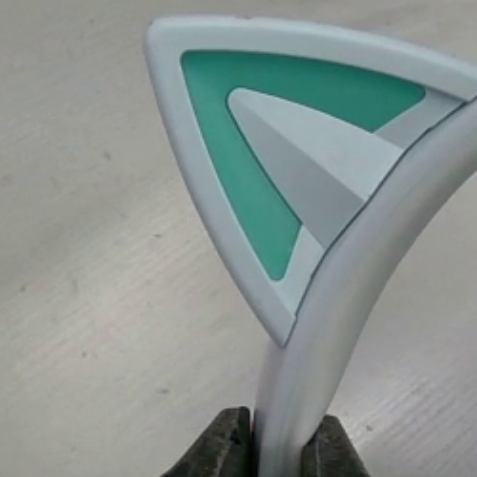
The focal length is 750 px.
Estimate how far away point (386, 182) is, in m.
0.117
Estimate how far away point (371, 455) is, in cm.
32.7
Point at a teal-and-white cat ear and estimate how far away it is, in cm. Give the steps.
Location: (290, 119)
Opposite edges: (155, 24), (369, 196)
Size in the image = sqrt((369 - 155)^2 + (196 - 24)^2) = 275 px
True size ≈ 4.1 cm
Depth = focal length * true size / size in the image = 750 * 4.1 / 275 = 11.2 cm
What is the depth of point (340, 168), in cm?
11.7
